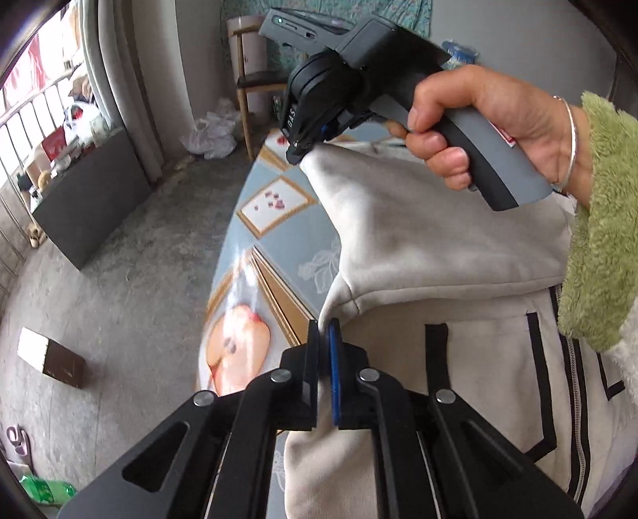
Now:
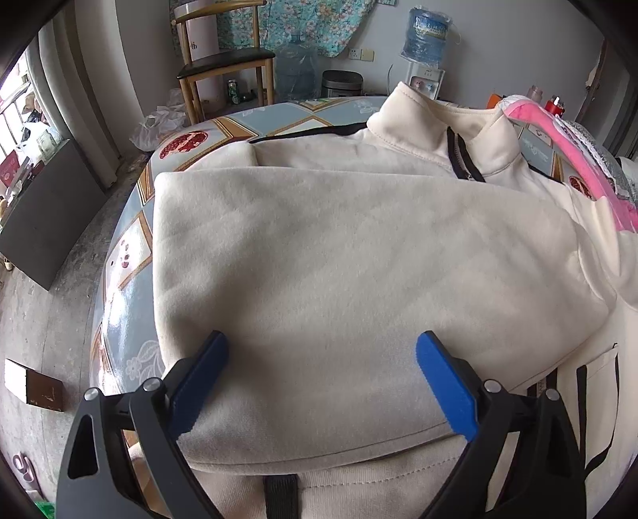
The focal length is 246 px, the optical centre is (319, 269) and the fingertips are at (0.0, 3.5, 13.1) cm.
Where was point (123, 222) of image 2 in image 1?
[256, 183]
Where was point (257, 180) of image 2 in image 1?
[386, 156]
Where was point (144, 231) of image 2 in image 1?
[292, 186]
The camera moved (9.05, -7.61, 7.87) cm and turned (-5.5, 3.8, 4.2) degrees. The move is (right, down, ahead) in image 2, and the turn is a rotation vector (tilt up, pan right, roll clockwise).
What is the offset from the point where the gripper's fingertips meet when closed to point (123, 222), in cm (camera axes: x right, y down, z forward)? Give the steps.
Match in image 1: (256, 183)
Lens distortion: too large to triangulate
Estimated depth ≈ 18.1 cm
Right of the camera ≈ -19.2 cm
Down from the camera ≈ -4.6 cm
Offset = (right, down, depth) − fingertips = (-19.2, -4.6, 18.1) − (0.0, 3.5, 13.1) = (-19.2, -8.1, 5.0) cm
Between the fingers? no
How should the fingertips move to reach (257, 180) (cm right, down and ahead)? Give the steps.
Match in image 1: (386, 156)
Lens distortion: too large to triangulate
Estimated depth ≈ 15.1 cm
Right of the camera ≈ -4.1 cm
Down from the camera ≈ -5.9 cm
Offset = (right, down, depth) − fingertips = (-4.1, -5.9, 15.1) − (0.0, 3.5, 13.1) = (-4.1, -9.4, 2.0) cm
Between the fingers? no
